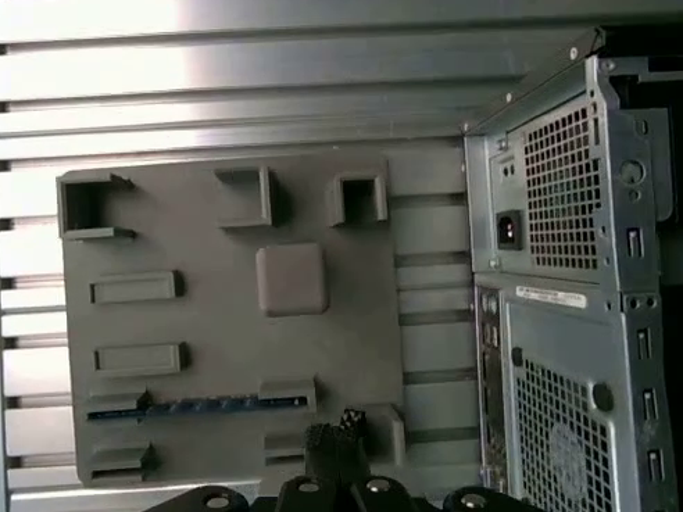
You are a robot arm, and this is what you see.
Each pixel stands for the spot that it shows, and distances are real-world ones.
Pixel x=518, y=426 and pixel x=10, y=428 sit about 12.6 in from each other.
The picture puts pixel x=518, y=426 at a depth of 12.4 in.
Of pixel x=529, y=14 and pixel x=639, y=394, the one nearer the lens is pixel x=639, y=394.
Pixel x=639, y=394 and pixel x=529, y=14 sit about 11.0 in from each other.
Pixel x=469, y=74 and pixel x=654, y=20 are 5.4 in apart.
